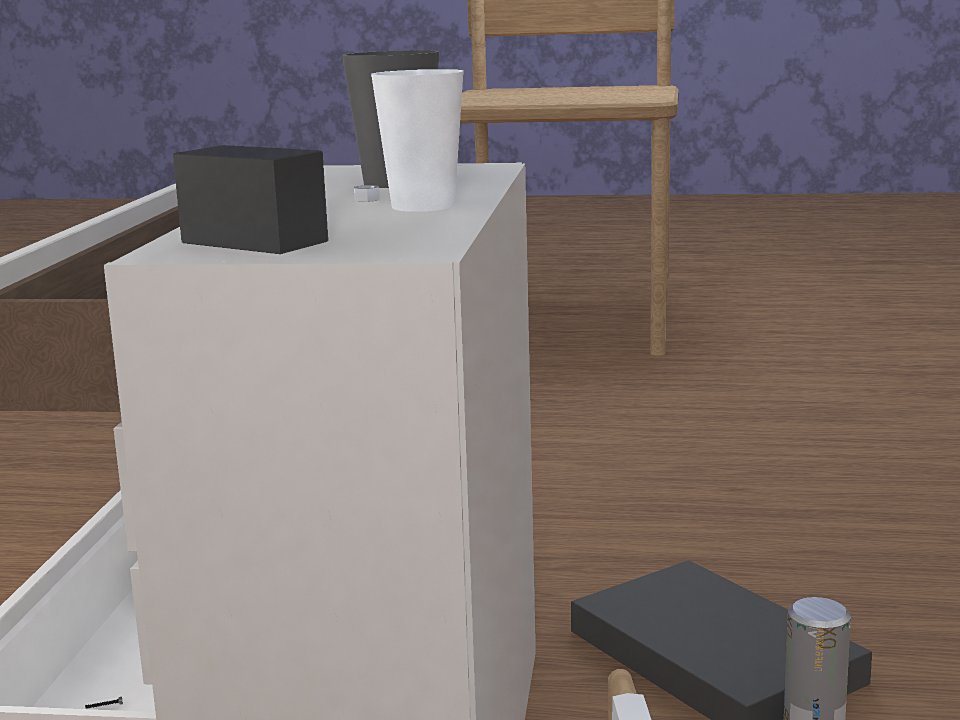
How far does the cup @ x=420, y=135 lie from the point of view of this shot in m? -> 0.919
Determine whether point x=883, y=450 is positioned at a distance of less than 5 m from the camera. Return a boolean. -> true
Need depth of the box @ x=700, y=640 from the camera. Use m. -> 1.259
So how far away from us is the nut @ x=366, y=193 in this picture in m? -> 0.989
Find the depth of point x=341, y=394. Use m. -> 0.788
